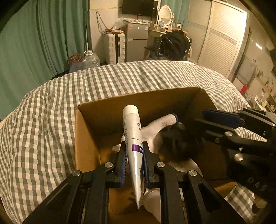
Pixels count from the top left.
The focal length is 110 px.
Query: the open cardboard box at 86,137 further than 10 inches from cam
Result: no
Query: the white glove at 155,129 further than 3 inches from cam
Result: yes
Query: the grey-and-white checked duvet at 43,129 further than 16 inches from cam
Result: no
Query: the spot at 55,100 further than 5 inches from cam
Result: yes
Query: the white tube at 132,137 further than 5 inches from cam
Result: no
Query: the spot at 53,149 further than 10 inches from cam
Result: no
